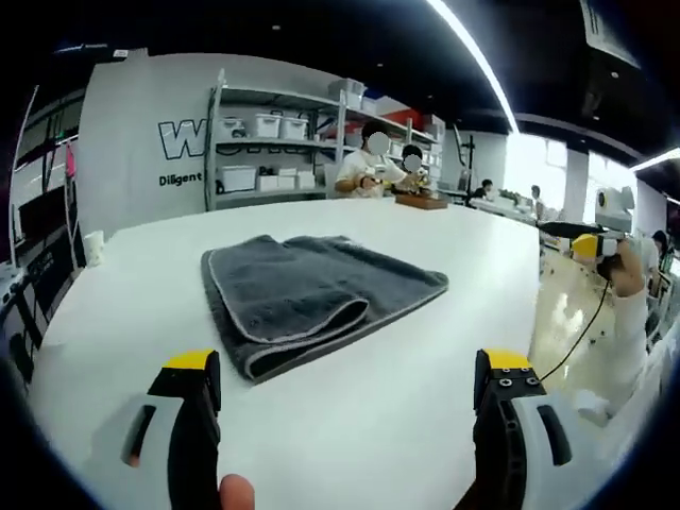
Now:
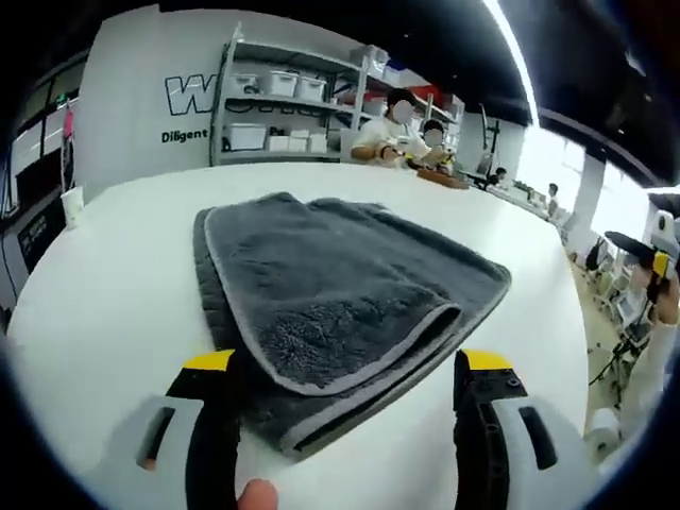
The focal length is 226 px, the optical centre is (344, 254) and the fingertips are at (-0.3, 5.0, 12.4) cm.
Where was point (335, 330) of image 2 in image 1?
[281, 314]
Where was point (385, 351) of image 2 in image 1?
[311, 327]
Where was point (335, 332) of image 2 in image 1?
[280, 315]
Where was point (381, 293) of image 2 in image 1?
[314, 295]
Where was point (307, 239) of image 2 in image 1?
[278, 267]
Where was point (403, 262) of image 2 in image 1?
[344, 278]
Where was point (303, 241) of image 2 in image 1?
[275, 269]
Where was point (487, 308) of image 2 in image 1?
[412, 305]
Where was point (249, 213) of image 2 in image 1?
[238, 252]
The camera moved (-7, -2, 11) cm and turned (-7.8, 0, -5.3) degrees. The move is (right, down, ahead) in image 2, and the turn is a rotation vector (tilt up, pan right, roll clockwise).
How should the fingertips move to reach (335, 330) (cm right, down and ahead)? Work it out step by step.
Same point in image 1: (281, 314)
Lens distortion: too large to triangulate
Depth by eye: about 13.3 cm
Right of the camera: about -0.5 cm
Down from the camera: about 4.7 cm
From the fingertips = (right, down, depth) - fingertips = (-0.5, 4.7, 13.3) - (-0.3, 5.0, 12.4) = (-0.2, -0.3, 0.9) cm
Between the fingers? maybe
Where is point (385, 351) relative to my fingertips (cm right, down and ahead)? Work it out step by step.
Same point in image 1: (311, 327)
Lens distortion: too large to triangulate
Depth by eye: about 13.2 cm
Right of the camera: about 2.6 cm
Down from the camera: about 6.1 cm
From the fingertips = (right, down, depth) - fingertips = (2.6, 6.1, 13.2) - (-0.3, 5.0, 12.4) = (2.9, 1.1, 0.8) cm
Between the fingers? maybe
